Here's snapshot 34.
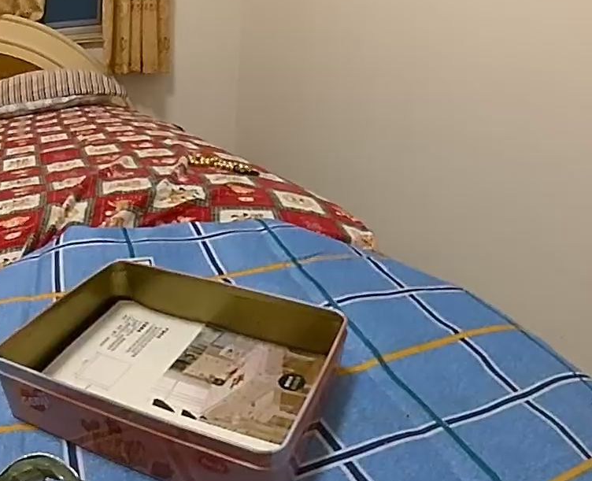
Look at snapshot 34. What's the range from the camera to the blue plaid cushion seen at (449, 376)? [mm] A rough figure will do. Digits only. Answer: 345
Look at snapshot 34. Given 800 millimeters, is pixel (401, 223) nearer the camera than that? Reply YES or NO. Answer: NO.
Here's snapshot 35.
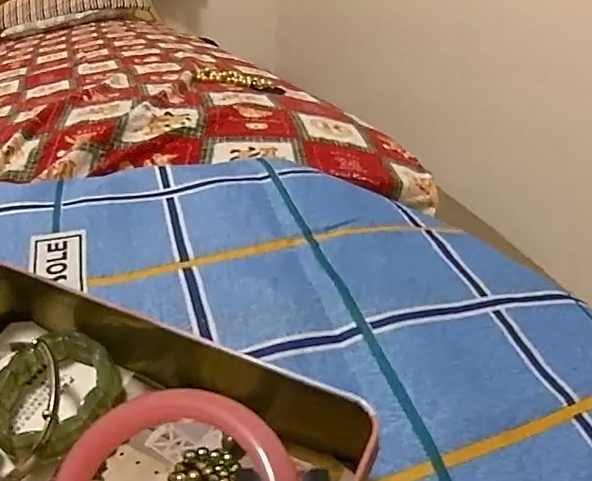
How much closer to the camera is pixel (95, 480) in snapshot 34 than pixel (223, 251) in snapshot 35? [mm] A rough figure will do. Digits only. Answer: 58
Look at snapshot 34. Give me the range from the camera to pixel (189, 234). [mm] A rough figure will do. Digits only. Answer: 531
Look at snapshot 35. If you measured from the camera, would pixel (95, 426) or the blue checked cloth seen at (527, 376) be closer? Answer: pixel (95, 426)
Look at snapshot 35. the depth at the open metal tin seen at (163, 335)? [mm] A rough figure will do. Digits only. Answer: 179
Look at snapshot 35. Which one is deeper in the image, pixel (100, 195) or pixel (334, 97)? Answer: pixel (334, 97)
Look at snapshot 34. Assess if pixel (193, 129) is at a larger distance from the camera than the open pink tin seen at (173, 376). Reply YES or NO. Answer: YES.
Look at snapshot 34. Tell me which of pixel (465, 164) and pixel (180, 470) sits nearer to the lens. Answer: pixel (180, 470)
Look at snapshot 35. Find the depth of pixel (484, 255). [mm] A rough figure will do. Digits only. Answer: 302
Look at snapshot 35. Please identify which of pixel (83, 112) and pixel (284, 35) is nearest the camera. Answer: pixel (83, 112)
